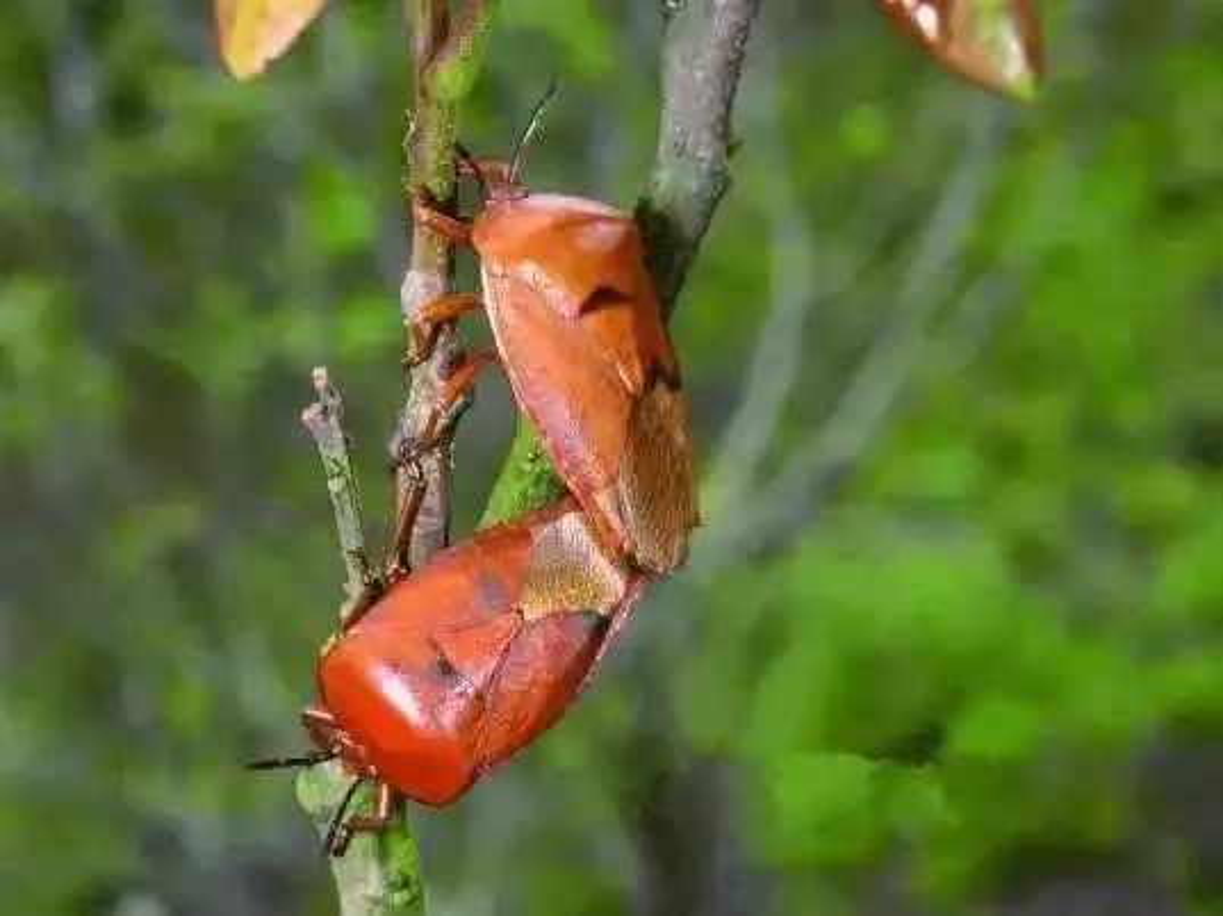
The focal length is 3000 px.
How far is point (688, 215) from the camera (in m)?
0.170
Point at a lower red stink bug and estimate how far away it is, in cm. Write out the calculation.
Position in the image: (468, 659)
Endpoints: (326, 841), (595, 545)
Span in the image = √((595 - 326)² + (841 - 545)²) = 400 px
Real span ≈ 2.4 cm
Depth = focal length · real span / span in the image = 3000 · 2.4 / 400 = 18.0 cm
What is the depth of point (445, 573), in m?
0.174
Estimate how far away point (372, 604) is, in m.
0.179
